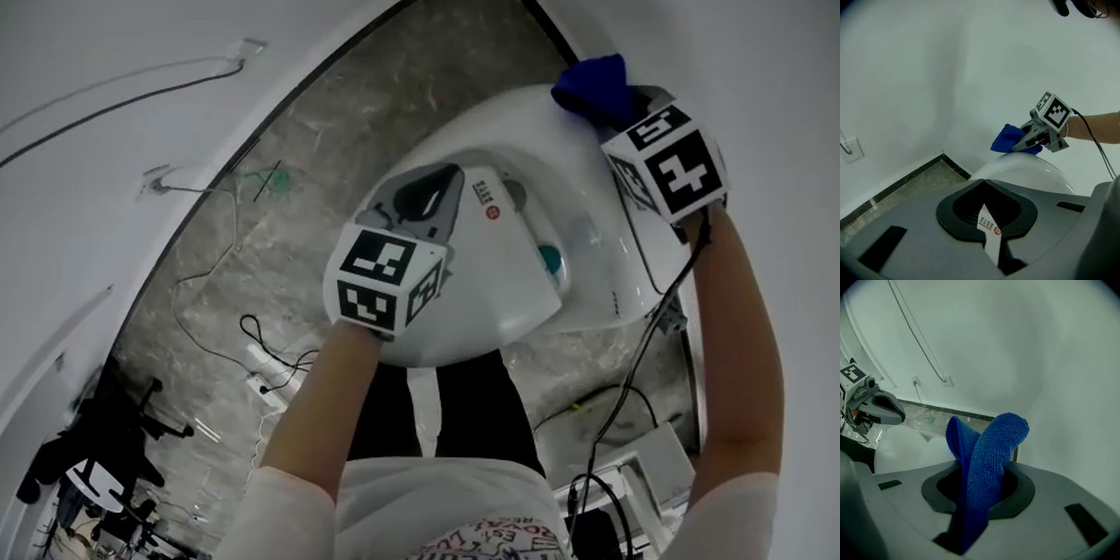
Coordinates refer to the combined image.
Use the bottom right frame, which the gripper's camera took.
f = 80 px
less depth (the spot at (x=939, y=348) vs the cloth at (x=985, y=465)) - The cloth at (x=985, y=465)
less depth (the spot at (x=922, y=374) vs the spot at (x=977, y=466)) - The spot at (x=977, y=466)
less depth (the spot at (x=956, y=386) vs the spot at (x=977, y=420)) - The spot at (x=956, y=386)
